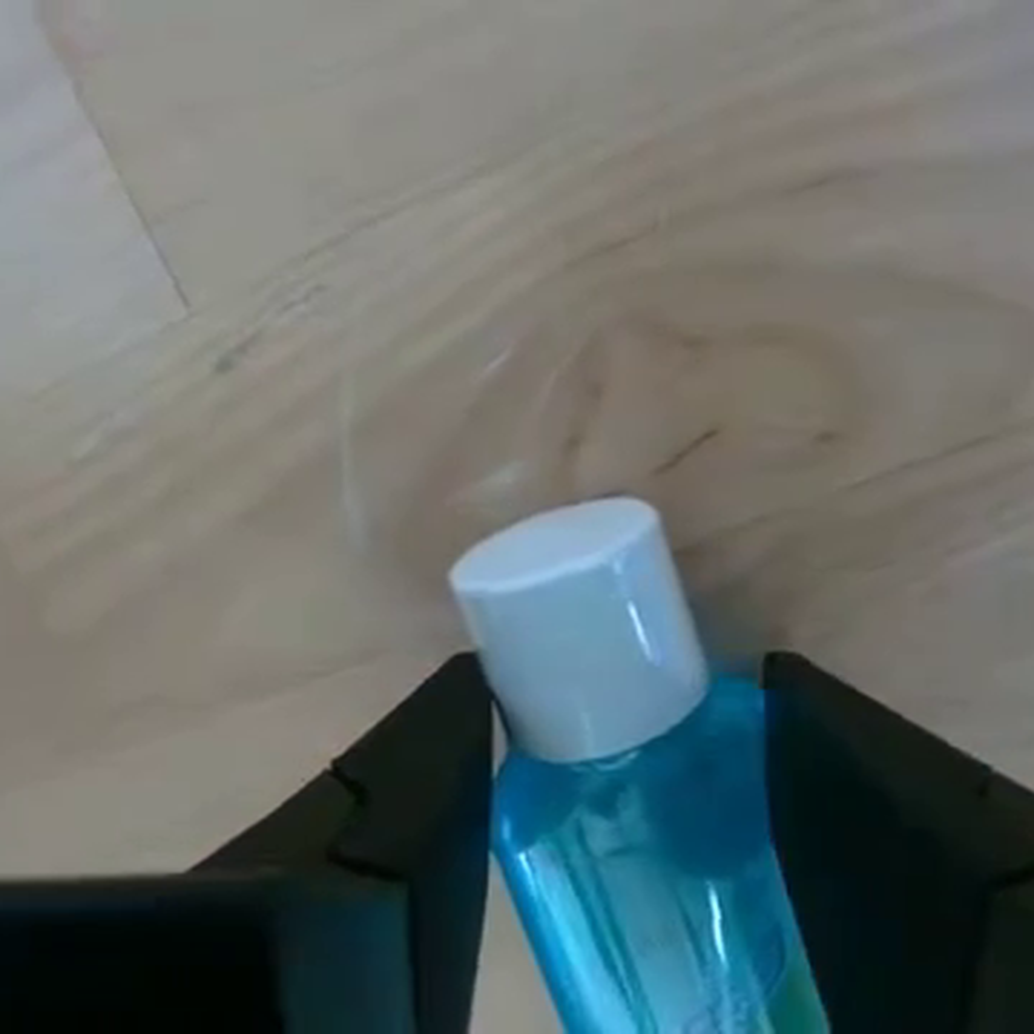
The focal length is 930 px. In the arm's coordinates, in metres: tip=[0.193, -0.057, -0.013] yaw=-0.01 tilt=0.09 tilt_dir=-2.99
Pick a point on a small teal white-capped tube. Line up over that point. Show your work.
Small teal white-capped tube: at (593, 722)
Where the gripper would land: (627, 688)
Gap right in the image ≈ -0.003 m
Gap up in the image ≈ 0.004 m
Image right, in the arm's axes = (cos(yaw), sin(yaw)) = (cos(-0.01), sin(-0.01)) = (1.000, -0.010)
Image up, in the arm's axes = (-sin(yaw), cos(yaw)) = (0.010, 1.000)
Move = gap right × image right + gap up × image up = -0.003 × (1.000, -0.010) + 0.004 × (0.010, 1.000) = (-0.003, 0.004) m
Target = tip + move = (0.193, -0.057) + (-0.003, 0.004) = (0.190, -0.053) m
Distance to move = √((-0.003)² + 0.004²) = 0.005 m
Lined up before the move (within 0.02 m)? 0.005 < 0.02, so yes
